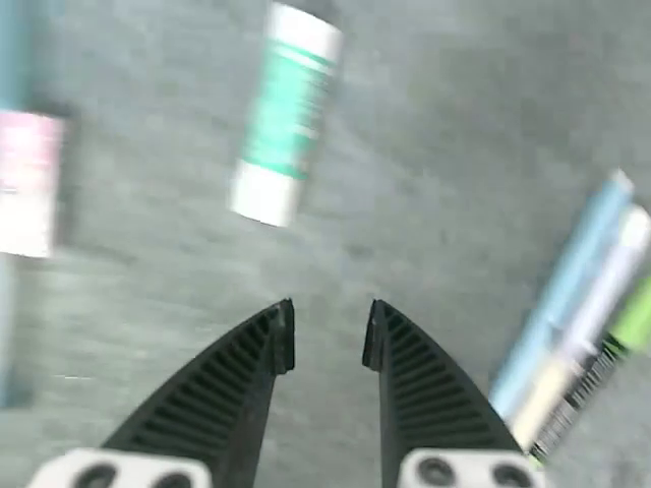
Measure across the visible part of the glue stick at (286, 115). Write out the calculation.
True size: about 2.8 cm
Edges: (252, 109), (317, 122)
Size in pixels = sqrt((317 - 252)^2 + (122 - 109)^2) = 66 px
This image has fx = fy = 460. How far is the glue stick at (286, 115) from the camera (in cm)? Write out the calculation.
Distance = focal length * true size / size in pixels = 460 * 2.8 / 66 = 19.5 cm
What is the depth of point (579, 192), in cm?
20.9
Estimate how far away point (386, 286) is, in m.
0.219
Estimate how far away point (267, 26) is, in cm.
18.8
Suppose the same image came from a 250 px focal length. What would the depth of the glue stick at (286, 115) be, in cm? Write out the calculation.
Distance = focal length * true size / size in pixels = 250 * 2.8 / 66 = 10.6 cm
